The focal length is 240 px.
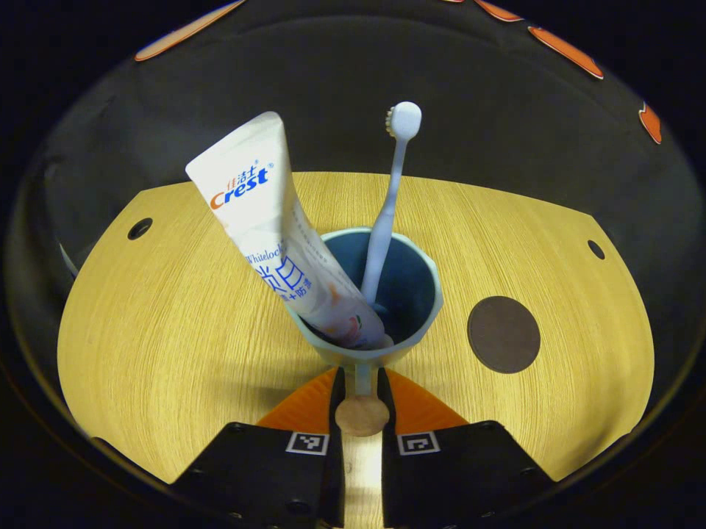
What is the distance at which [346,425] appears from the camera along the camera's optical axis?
79 millimetres

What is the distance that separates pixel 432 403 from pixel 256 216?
11.3 centimetres

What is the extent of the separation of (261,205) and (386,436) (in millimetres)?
110

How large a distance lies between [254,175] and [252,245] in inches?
1.07

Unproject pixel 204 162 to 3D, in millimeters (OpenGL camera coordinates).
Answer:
(-59, 47, -72)

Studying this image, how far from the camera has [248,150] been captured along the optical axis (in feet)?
0.219

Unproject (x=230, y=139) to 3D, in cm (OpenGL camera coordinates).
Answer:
(-4.8, 5.6, -7.1)

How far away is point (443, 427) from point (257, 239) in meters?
0.108

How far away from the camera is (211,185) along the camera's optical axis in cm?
7.0

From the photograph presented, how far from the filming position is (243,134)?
2.77 inches

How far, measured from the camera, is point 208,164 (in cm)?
7.2

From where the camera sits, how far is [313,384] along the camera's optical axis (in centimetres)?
11.0

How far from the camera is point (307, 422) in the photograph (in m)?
0.073

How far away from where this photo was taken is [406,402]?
0.088 metres

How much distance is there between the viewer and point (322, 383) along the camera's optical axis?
0.112 meters

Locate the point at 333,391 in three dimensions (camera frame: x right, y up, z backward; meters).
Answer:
(-0.010, -0.073, -0.104)
